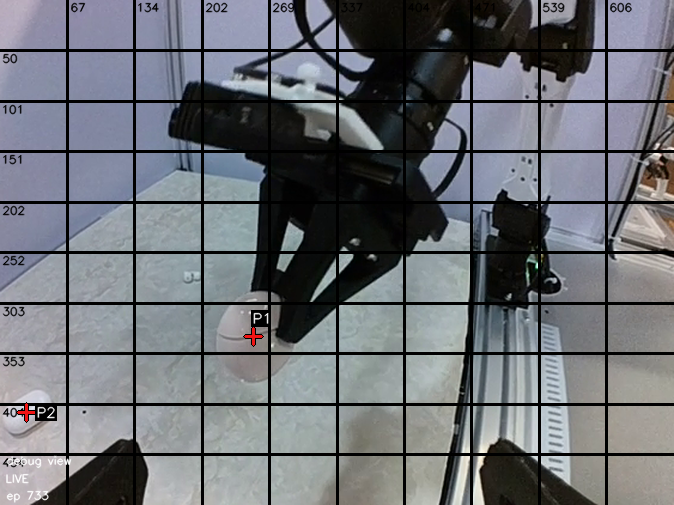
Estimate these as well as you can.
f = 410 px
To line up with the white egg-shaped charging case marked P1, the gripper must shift left.
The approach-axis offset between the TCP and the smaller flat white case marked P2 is 0.186m.
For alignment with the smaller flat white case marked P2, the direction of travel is left.
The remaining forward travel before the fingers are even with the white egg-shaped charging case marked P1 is 0.103m.
